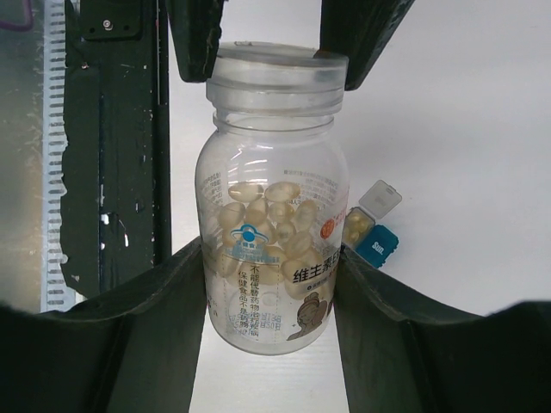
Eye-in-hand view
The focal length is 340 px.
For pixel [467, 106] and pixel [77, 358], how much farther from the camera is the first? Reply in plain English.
It's 0.302 m deeper.
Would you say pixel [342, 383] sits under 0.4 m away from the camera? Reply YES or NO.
YES
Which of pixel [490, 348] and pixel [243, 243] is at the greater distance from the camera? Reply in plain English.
That's pixel [243, 243].
